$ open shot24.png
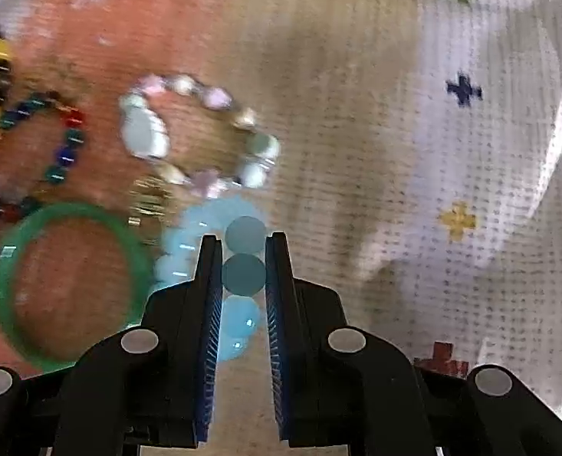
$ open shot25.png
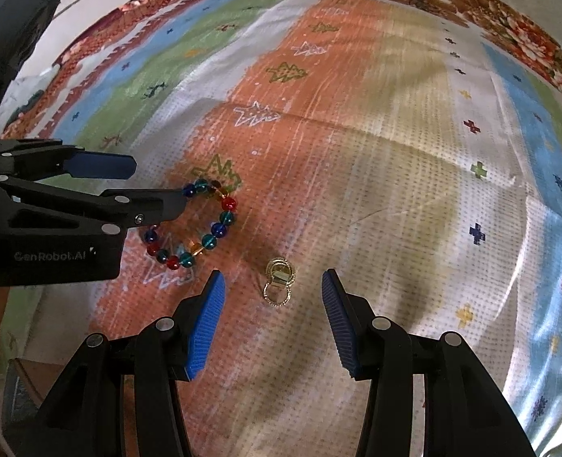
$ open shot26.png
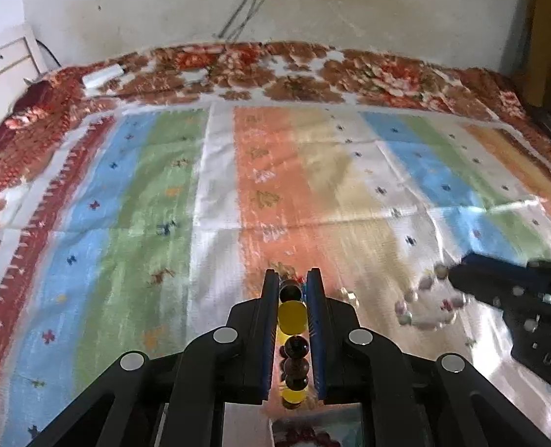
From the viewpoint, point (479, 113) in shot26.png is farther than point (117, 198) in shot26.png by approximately 42.0 cm.
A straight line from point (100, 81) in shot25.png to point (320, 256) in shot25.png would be 41.8 cm long.
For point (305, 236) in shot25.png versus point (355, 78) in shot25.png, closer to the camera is point (305, 236) in shot25.png.
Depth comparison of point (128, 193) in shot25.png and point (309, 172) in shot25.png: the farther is point (309, 172) in shot25.png.
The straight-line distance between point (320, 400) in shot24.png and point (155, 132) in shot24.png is 14.2 cm.
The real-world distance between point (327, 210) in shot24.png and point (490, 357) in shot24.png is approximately 8.4 cm.
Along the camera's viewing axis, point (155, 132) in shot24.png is 18.4 cm out.
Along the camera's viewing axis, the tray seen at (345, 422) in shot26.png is 22.0 cm out.
